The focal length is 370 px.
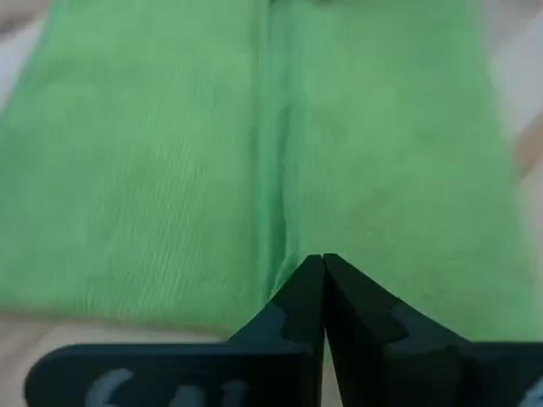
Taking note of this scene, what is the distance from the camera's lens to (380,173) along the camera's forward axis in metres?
0.150

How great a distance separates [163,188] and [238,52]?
80mm

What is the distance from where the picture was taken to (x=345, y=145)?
0.156m

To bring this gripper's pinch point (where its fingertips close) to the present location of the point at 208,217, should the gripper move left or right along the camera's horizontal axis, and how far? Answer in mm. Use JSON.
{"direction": "left", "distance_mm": 39}

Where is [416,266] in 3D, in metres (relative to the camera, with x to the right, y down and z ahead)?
(0.054, 0.023, 0.133)

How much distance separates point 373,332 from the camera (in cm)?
6.1

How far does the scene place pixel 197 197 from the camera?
5.74 inches

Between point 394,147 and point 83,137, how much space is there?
133 mm

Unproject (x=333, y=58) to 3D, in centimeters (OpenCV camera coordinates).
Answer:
(3.0, -7.1, 17.8)

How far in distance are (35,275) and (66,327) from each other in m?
0.023

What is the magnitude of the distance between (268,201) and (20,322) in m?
0.096

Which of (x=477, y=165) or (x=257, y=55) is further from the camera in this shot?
(x=257, y=55)

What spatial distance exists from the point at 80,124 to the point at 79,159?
0.062 feet

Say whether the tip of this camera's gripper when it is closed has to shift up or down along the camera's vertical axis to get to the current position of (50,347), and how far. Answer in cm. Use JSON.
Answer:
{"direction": "down", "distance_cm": 2.8}

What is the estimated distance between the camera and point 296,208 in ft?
0.466

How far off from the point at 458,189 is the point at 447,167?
0.035 feet

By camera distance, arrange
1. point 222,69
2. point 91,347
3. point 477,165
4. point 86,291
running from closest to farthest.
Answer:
point 91,347, point 86,291, point 477,165, point 222,69

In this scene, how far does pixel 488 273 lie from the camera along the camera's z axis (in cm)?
13.2

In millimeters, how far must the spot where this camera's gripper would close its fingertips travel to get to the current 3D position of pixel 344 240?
33

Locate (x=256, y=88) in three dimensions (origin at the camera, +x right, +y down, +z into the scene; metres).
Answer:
(-0.007, -0.053, 0.170)

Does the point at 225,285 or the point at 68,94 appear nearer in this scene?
the point at 225,285

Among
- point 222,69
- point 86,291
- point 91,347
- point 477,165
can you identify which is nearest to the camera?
point 91,347

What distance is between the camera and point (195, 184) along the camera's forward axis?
0.148 meters

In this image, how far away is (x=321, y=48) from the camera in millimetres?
181

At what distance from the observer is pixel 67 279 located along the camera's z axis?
13.2 centimetres

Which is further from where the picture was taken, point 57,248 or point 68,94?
point 68,94

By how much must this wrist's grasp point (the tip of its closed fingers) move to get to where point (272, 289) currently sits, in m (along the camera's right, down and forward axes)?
(-0.014, 0.010, 0.021)
